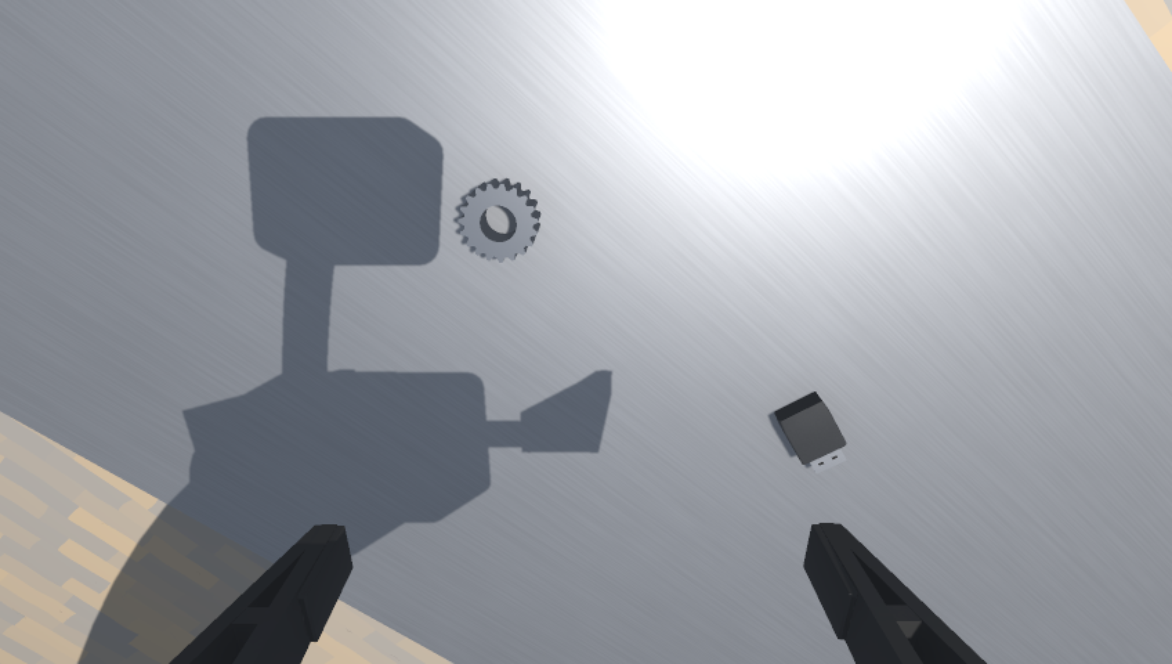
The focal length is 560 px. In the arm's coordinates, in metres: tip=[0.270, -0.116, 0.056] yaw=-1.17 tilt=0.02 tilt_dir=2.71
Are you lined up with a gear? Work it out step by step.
Gear: pixel (489, 235)
Spot straight below the gripper: (584, 317)
Error right in the image ≈ -0.034 m
Error up in the image ≈ 0.035 m
Image right, in the arm's axes = (cos(yaw), sin(yaw)) = (cos(-1.17), sin(-1.17)) = (0.390, -0.921)
Image up, in the arm's axes = (-sin(yaw), cos(yaw)) = (0.921, 0.390)
Move = error right × image right + error up × image up = -0.034 × (0.390, -0.921) + 0.035 × (0.921, 0.390) = (0.019, 0.045) m
New position = tip + move = (0.270, -0.116) + (0.019, 0.045) = (0.289, -0.071) m
Length of the move = √(0.019² + 0.045²) = 0.049 m
Lined up (within 0.02 m)? 0.049 ≥ 0.02, so no
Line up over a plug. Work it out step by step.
Plug: pixel (811, 432)
Spot straight below the gripper: (584, 317)
Error right in the image ≈ 0.095 m
Error up in the image ≈ -0.048 m
Image right, in the arm's axes = (cos(yaw), sin(yaw)) = (cos(-1.17), sin(-1.17)) = (0.390, -0.921)
Image up, in the arm's axes = (-sin(yaw), cos(yaw)) = (0.921, 0.390)
Move = error right × image right + error up × image up = 0.095 × (0.390, -0.921) + (-0.048) × (0.921, 0.390) = (-0.007, -0.106) m
New position = tip + move = (0.270, -0.116) + (-0.007, -0.106) = (0.263, -0.222) m
Length of the move = √((-0.007)² + (-0.106)²) = 0.106 m
Lined up before moving (within 0.02 m)? 0.106 ≥ 0.02, so no
